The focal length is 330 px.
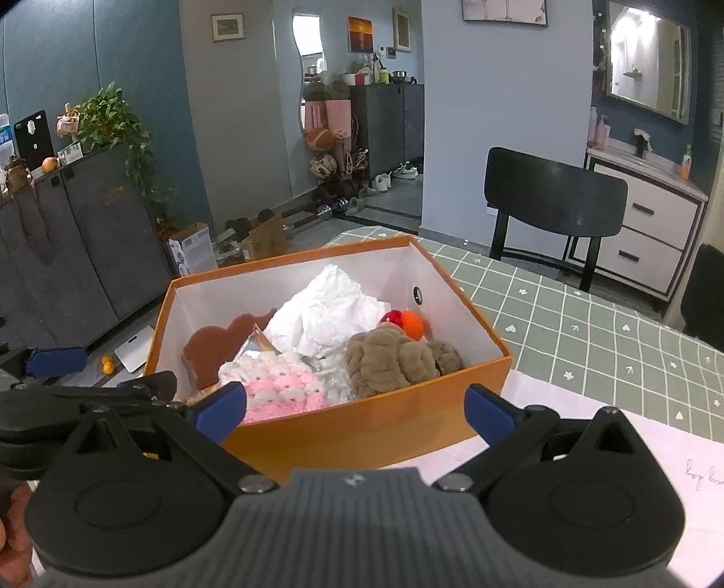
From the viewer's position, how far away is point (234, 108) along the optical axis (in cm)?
186.9

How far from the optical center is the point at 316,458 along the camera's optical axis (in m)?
0.25

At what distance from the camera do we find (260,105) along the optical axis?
2029mm

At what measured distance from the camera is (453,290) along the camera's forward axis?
31.9cm

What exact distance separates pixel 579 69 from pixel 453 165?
36.65 inches

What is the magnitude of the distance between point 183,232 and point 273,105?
1231mm

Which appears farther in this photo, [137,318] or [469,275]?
[137,318]

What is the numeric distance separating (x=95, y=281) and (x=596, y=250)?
6.501ft

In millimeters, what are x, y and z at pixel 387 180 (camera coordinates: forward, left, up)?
(2907, -280, 1096)

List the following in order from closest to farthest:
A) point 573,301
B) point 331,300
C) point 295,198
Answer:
point 331,300, point 573,301, point 295,198

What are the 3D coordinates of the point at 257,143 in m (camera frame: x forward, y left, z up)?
(2.144, 0.697, 1.131)

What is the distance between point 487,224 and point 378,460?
5.963 ft

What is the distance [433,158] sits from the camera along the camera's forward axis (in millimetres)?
1806

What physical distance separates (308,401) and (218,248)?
188.5 centimetres

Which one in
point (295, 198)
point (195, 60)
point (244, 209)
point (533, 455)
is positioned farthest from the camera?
point (295, 198)

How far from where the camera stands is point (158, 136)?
1510 mm

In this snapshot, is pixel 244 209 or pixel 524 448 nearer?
pixel 524 448

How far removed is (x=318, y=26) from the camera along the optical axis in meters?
2.09

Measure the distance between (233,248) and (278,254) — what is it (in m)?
0.28

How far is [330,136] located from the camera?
2.46m

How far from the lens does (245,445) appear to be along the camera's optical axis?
0.720 ft

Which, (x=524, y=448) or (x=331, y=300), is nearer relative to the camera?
(x=524, y=448)

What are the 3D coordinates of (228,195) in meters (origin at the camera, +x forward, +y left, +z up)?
(2.108, 0.867, 0.727)
